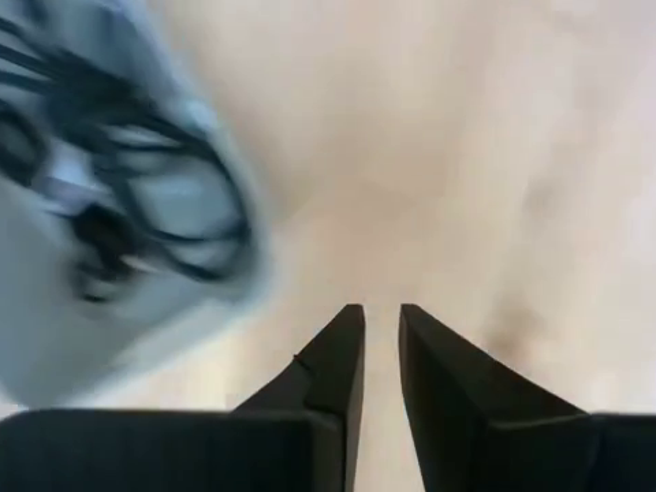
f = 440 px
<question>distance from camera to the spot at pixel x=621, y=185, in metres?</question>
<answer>0.257</answer>
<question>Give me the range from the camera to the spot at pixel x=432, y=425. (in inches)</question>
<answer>3.0</answer>
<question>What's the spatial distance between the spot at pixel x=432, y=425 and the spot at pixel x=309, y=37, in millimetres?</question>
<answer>214</answer>
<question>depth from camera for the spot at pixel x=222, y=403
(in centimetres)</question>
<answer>29.4</answer>
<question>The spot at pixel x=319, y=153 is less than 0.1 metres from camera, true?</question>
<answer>no</answer>
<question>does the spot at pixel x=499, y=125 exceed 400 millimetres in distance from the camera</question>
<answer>no</answer>
